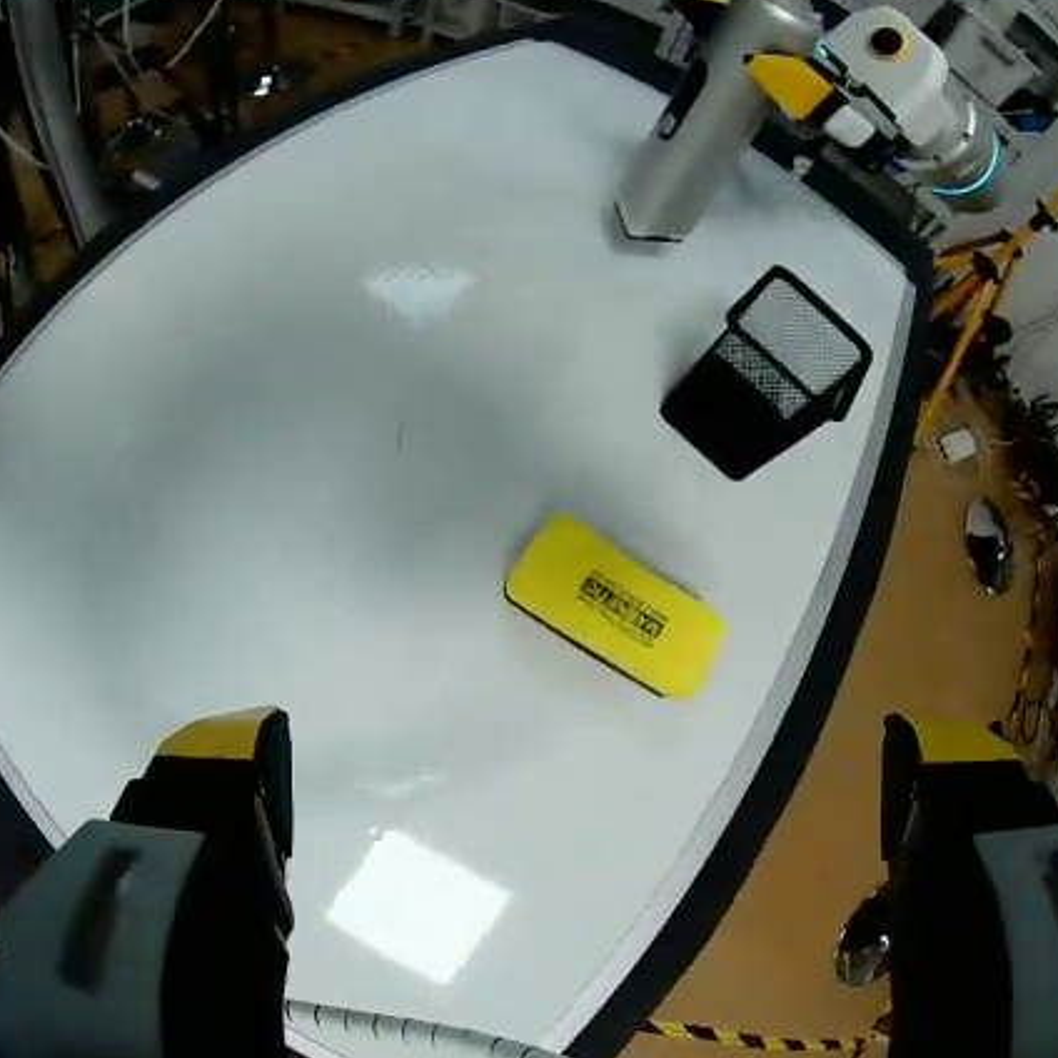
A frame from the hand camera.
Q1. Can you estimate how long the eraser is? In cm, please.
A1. 11.1

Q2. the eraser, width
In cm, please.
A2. 5.1

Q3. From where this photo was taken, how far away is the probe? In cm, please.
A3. 25.0

